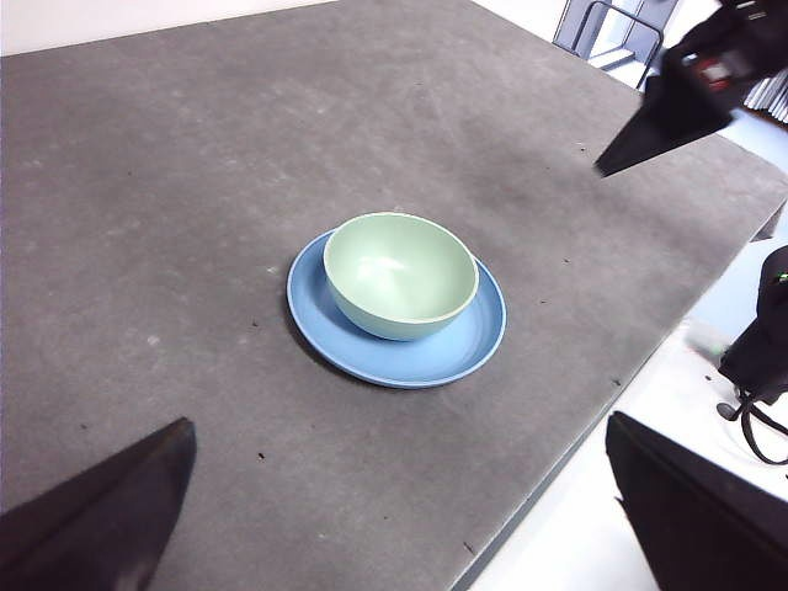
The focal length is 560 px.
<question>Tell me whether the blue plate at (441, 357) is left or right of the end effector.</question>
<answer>right</answer>
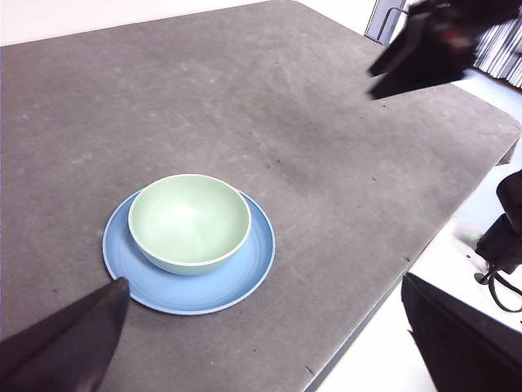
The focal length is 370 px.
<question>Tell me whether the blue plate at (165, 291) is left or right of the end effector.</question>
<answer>left</answer>
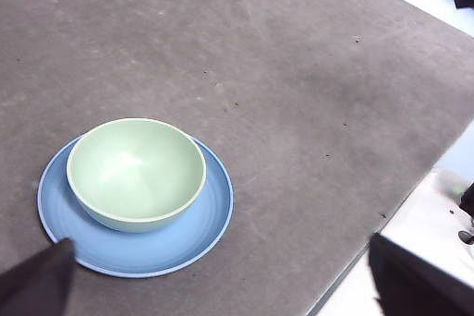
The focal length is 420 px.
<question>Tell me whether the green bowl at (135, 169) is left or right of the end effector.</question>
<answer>left</answer>
